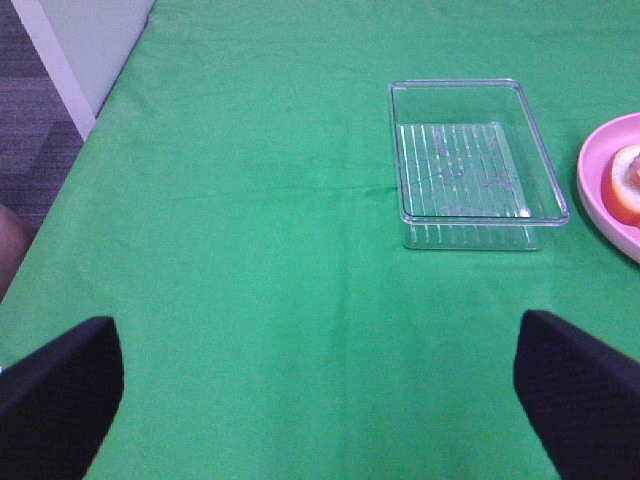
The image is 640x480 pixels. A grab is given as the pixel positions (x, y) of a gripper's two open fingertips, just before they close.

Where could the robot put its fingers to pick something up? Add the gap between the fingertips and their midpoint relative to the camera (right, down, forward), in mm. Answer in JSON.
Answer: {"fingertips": [[495, 148], [546, 132]], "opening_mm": 60, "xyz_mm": [202, -77, 494]}

